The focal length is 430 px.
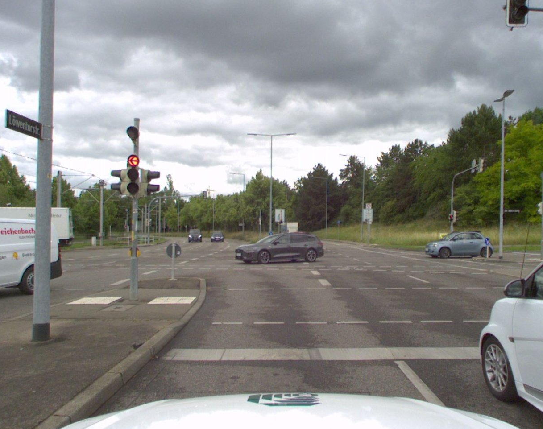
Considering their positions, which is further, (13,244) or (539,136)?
(539,136)

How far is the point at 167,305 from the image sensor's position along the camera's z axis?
873 cm

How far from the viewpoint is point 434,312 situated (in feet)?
25.8

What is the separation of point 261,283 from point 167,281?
2.64 meters

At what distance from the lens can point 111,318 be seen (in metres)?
7.39

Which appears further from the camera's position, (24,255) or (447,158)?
(447,158)

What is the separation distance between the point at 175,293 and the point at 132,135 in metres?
3.72

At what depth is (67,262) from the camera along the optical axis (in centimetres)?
1174

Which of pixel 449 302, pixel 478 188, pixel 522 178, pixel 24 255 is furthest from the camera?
pixel 478 188

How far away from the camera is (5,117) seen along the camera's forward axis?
197 inches

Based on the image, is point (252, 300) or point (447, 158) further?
point (447, 158)

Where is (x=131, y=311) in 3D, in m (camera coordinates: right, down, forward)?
(-2.63, 1.81, 8.12)

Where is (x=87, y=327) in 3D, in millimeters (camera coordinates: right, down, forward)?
(-2676, 1632, 6272)

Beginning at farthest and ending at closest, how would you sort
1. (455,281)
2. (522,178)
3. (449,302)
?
(522,178)
(455,281)
(449,302)

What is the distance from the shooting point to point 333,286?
36.9 feet

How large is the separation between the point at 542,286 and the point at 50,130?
5.66 metres

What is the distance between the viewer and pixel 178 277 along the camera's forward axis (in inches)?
561

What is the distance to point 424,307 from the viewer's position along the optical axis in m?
8.19

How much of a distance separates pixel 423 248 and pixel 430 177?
28161 millimetres

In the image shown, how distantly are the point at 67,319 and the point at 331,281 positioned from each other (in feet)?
24.4

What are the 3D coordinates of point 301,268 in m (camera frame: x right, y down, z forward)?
(1.24, 2.18, 17.52)

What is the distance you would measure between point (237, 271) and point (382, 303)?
8115 mm

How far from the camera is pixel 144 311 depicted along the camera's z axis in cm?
809
